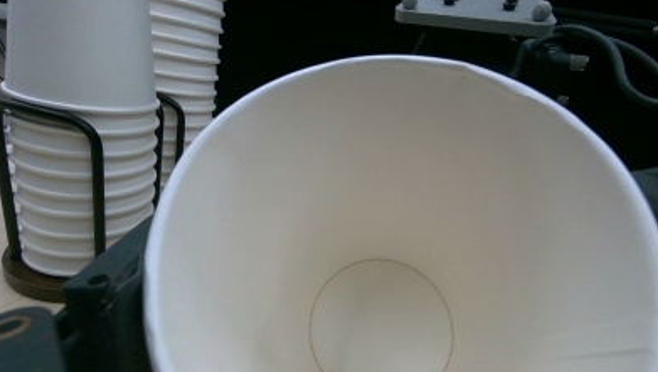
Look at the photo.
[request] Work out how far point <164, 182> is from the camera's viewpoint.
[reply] It's about 330 mm away.
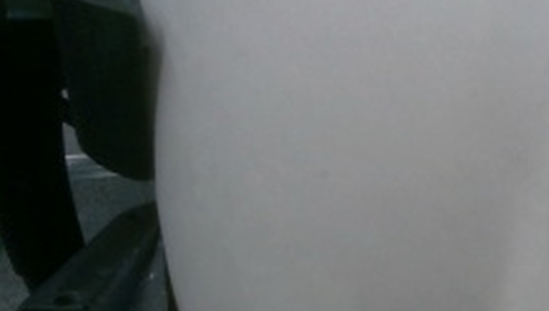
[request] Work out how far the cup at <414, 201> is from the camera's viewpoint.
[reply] It's about 52 mm away.
